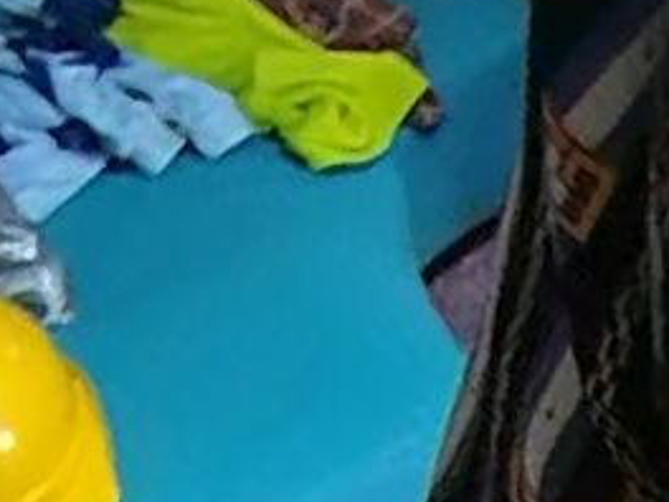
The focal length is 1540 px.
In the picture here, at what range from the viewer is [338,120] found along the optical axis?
1.819 meters

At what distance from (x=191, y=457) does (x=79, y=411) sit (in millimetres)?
136

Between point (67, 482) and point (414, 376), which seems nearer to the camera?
point (67, 482)

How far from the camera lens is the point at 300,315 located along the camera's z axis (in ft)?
5.542

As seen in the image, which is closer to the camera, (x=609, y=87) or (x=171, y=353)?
(x=609, y=87)

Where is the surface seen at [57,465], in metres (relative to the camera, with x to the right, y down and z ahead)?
(-0.228, 0.176, 1.269)

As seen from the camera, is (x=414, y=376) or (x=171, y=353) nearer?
(x=171, y=353)

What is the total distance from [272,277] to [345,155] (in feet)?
0.640

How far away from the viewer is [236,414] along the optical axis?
4.953 ft

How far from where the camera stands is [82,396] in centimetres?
136.3

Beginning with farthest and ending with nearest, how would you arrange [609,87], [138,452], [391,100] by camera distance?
[391,100], [138,452], [609,87]

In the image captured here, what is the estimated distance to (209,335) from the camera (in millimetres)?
1595

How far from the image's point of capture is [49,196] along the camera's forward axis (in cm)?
168.1

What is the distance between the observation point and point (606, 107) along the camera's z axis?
0.249 meters

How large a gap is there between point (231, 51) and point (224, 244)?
292mm

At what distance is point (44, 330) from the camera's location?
140.6 centimetres

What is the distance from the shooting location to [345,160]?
1.805 meters

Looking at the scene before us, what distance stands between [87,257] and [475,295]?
0.851 m

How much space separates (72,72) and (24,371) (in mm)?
568

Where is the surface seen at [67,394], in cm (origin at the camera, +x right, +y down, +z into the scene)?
(-23.3, 12.5, 134.7)

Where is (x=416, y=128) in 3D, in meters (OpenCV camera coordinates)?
(0.100, -0.150, 1.876)

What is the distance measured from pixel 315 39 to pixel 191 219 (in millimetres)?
322

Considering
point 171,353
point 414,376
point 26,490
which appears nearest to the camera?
point 26,490
